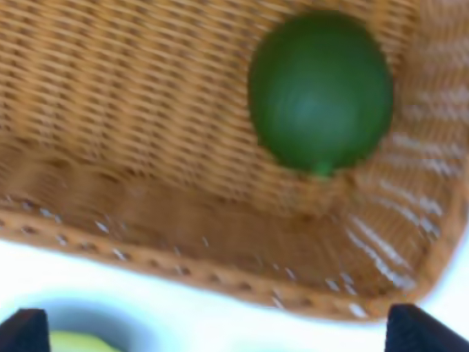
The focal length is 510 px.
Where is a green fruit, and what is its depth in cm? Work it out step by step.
Position in the image: (320, 80)
Edge pixels: (292, 19), (346, 166)
Size in the image = √((346 − 292)² + (166 − 19)²) = 157 px
Physical size ≈ 6.7 cm
Distance = focal length × physical size ÷ size in the image = 510 × 6.7 ÷ 157 = 21.8 cm
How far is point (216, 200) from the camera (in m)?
0.25
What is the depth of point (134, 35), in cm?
22.7
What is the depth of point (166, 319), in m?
0.30
